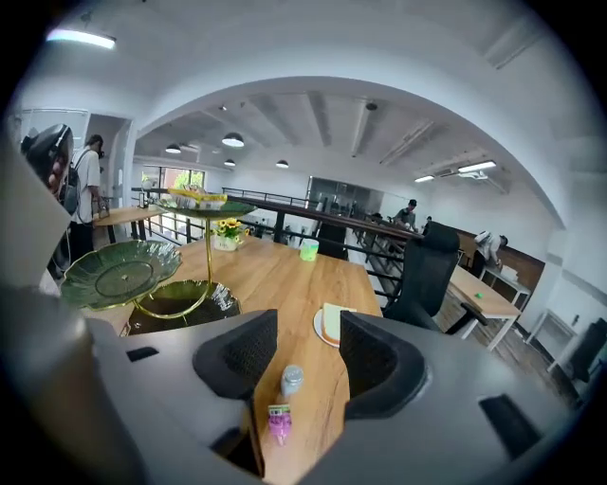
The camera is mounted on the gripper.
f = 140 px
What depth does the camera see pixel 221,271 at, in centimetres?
53.7 centimetres
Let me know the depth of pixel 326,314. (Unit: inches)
15.4 inches
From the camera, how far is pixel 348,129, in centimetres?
391.6 centimetres
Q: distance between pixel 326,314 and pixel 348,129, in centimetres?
548.1 centimetres
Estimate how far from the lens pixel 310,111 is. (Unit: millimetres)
3283 millimetres
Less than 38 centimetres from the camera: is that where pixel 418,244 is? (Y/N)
N
